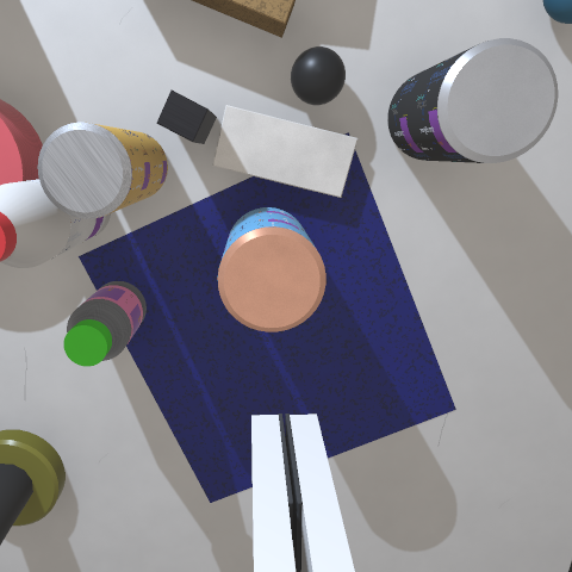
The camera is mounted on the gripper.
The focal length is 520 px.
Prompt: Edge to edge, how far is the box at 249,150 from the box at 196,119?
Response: 0.6 centimeters

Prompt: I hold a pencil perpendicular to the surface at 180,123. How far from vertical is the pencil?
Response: 0 deg

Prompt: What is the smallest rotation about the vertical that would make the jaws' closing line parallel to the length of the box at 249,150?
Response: 15 deg

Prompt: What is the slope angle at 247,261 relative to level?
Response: 0 deg

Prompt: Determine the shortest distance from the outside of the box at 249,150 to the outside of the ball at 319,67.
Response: 1.5 centimeters

